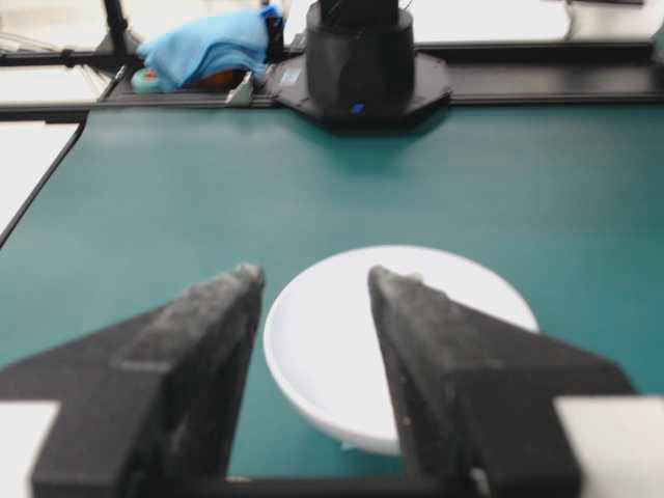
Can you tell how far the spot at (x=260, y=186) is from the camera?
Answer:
0.629 meters
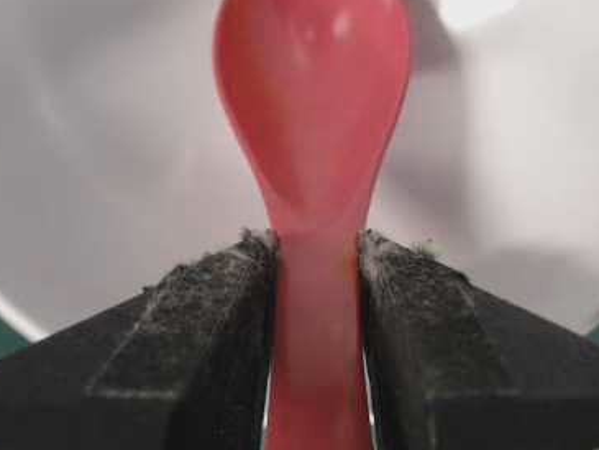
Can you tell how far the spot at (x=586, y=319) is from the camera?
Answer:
0.170 meters
